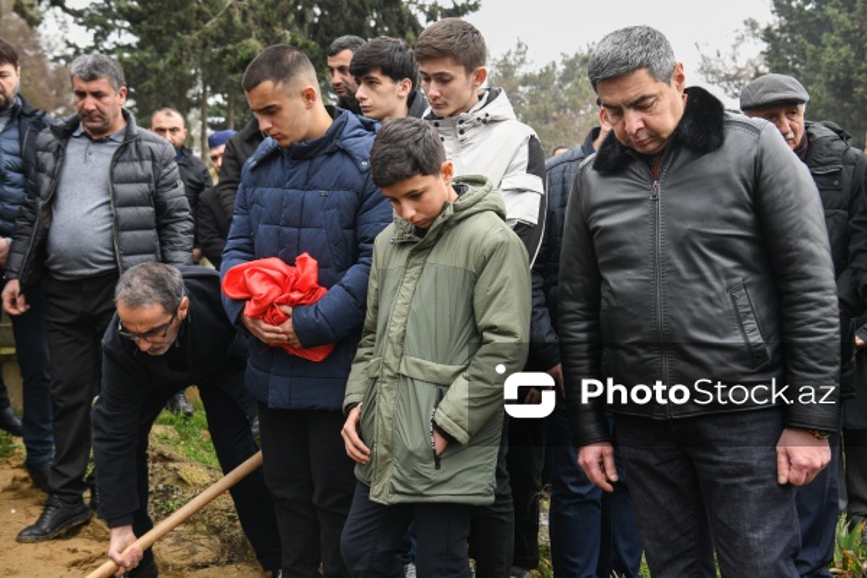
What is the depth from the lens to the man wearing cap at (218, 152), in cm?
684.8
